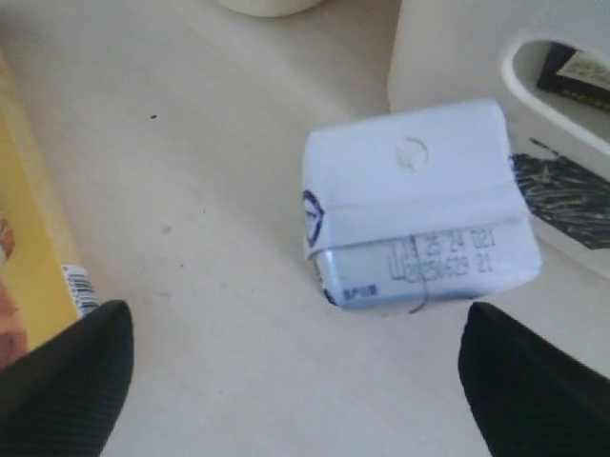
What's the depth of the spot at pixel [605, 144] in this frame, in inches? 4.6
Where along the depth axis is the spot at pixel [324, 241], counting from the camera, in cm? 10.5
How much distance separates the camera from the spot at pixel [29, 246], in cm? 15.8
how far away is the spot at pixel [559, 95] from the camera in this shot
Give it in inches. 8.5
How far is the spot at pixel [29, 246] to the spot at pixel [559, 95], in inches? 8.8
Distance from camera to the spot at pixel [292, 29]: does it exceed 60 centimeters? No
